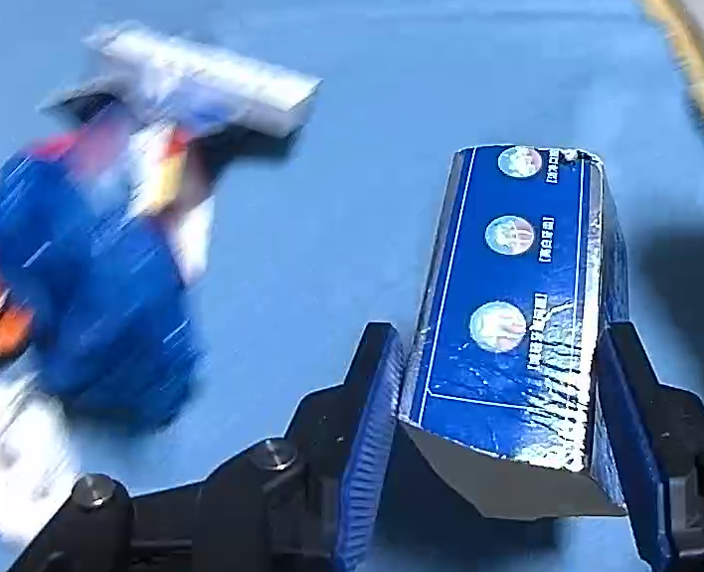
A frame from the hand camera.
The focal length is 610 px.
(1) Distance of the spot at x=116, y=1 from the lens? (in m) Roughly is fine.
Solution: 0.40 m
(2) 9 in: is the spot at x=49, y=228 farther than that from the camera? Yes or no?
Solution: No
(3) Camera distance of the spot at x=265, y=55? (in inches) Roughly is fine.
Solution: 13 in
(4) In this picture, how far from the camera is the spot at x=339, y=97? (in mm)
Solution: 315 mm
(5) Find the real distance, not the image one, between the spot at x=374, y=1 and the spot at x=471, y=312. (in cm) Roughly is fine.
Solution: 30 cm
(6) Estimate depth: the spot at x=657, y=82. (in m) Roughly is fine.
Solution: 0.30 m
